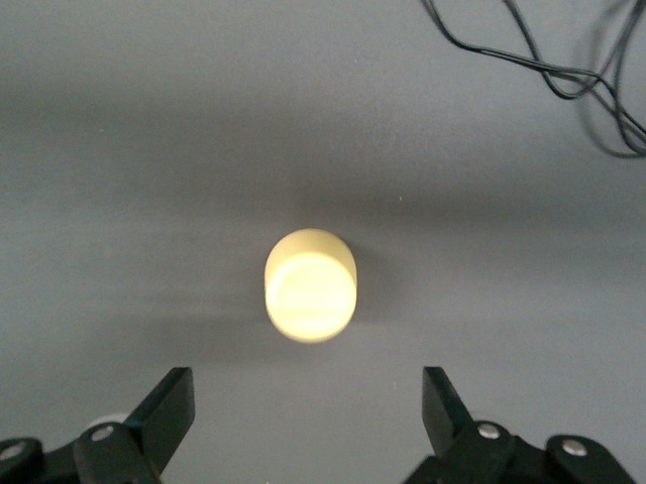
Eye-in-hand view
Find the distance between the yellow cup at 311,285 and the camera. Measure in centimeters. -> 23.9 cm from the camera.
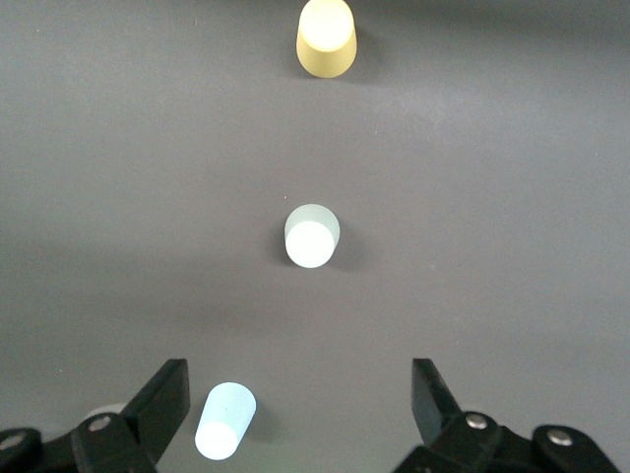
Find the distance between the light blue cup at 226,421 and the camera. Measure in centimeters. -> 50.9 cm from the camera.
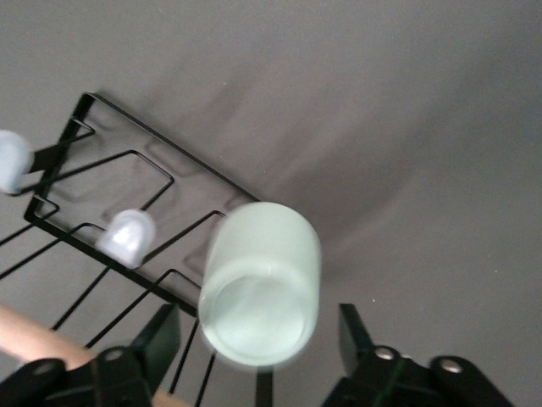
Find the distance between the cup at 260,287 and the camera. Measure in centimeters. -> 15.0 cm from the camera.
